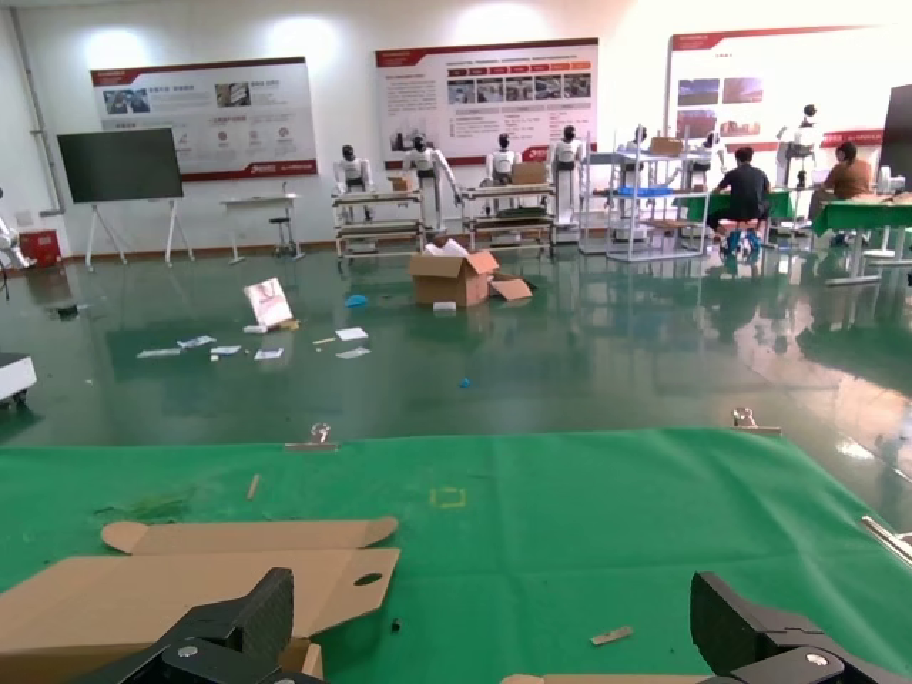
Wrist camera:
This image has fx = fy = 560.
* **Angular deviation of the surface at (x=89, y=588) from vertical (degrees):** 75
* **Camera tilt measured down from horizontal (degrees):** 16
